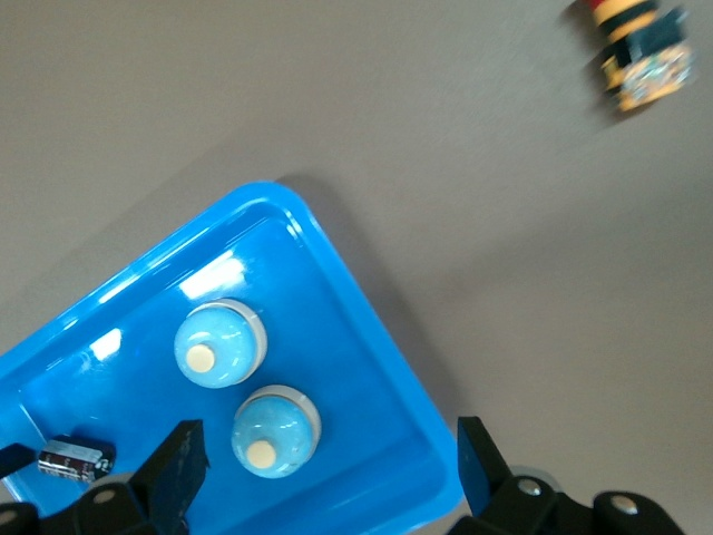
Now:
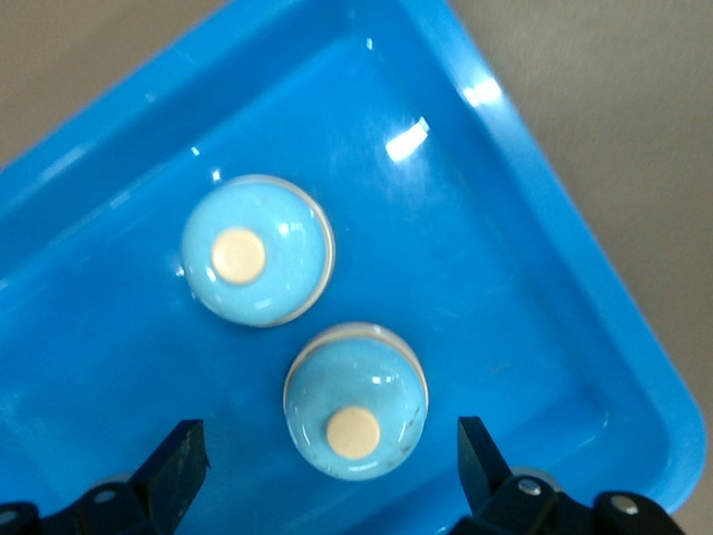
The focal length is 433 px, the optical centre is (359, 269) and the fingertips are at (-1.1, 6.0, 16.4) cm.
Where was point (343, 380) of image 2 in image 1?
[259, 423]
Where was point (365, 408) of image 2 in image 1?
[270, 440]
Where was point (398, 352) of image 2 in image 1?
[296, 406]
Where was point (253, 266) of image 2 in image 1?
[207, 363]
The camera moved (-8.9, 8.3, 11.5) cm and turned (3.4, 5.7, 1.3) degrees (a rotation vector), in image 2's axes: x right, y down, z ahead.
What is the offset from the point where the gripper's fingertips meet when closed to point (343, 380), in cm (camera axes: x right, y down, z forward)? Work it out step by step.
In image 1: (259, 423)
Lens distortion: small
Corrected for the turn = (259, 423) rotated by (-3.4, -5.7, -1.3) degrees = (213, 460)
Disparity in x = 213 - 343 = -130 px
Pixels from centre = 213 - 359 = -146 px
Depth = (focal length * move right - pixels from centre * move ahead) / disparity = (433 * (-8.9) - (-146) * 11.5) / (-130) = (-3853.7 - (-1679)) / (-130) = -2174.7 / (-130) = 16.7 cm
Right of the camera = (x - centre x) * depth / focal length = (343 - 359) * 16.7 / 433 = -0.6 cm
Down from the camera = (y - centre y) * depth / focal length = (380 - 269) * 16.7 / 433 = 4.3 cm
From the fingertips = (right, down, depth) - fingertips = (-0.6, 4.3, 16.7) - (-1.1, 6.0, 16.4) = (0.5, -1.7, 0.3) cm
Would closing now pinch that exact spot? maybe
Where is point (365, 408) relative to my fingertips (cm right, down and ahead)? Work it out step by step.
In image 1: (270, 440)
Lens distortion: small
Corrected for the turn = (270, 440) rotated by (-3.4, -5.7, -1.3) degrees = (225, 478)
Disparity in x = 225 - 365 = -140 px
Pixels from centre = 225 - 359 = -134 px
Depth = (focal length * move right - pixels from centre * move ahead) / disparity = (433 * (-8.9) - (-134) * 11.5) / (-140) = (-3853.7 - (-1541)) / (-140) = -2312.7 / (-140) = 16.5 cm
Right of the camera = (x - centre x) * depth / focal length = (365 - 359) * 16.5 / 433 = 0.2 cm
Down from the camera = (y - centre y) * depth / focal length = (408 - 269) * 16.5 / 433 = 5.3 cm
From the fingertips = (right, down, depth) - fingertips = (0.2, 5.3, 16.5) - (-1.1, 6.0, 16.4) = (1.3, -0.7, 0.1) cm
Would closing now pinch that exact spot? yes
